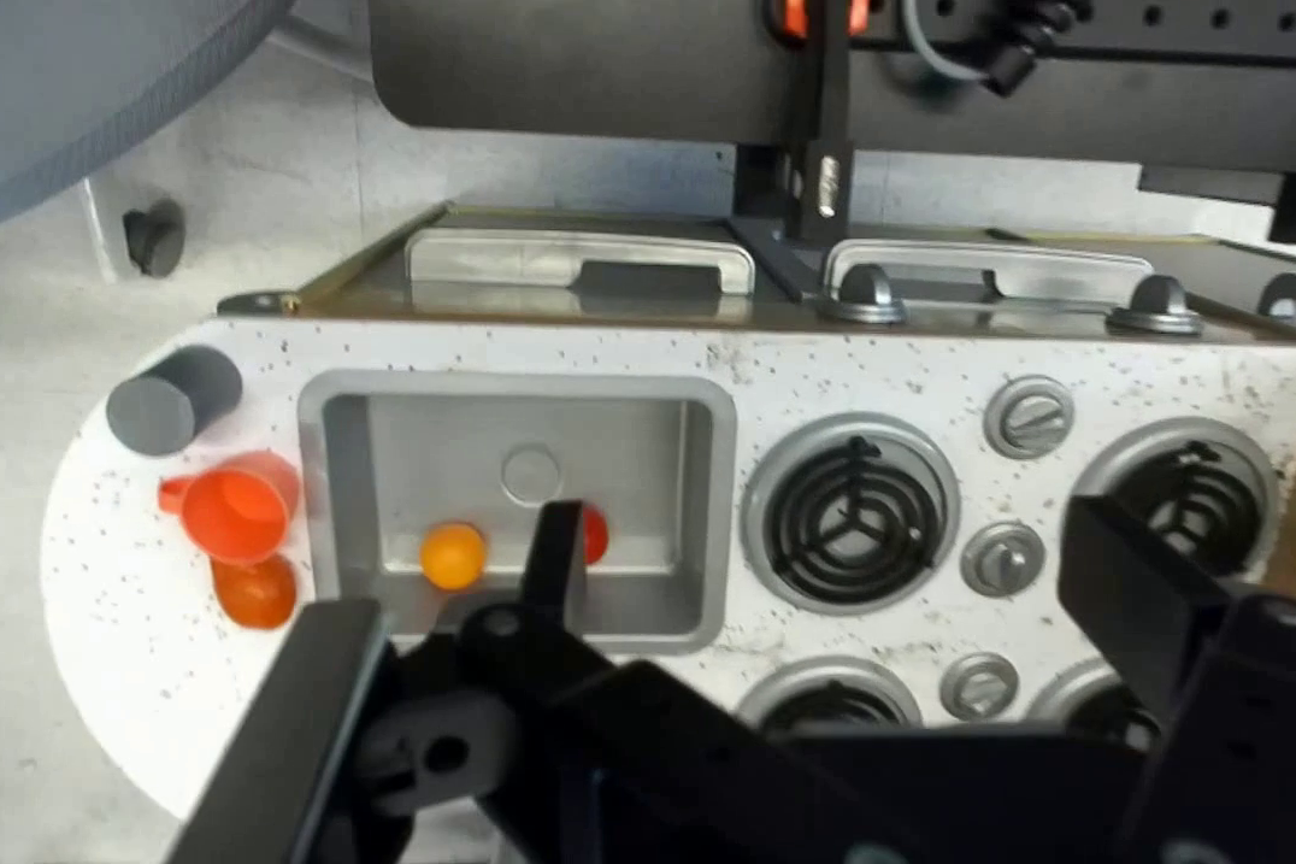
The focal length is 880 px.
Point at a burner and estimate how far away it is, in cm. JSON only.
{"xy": [853, 525], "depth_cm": 53.2}
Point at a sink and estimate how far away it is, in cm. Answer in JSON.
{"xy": [449, 445], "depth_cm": 59.6}
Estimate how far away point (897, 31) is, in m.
0.313
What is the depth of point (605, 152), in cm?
100.1
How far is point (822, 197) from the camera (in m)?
0.297
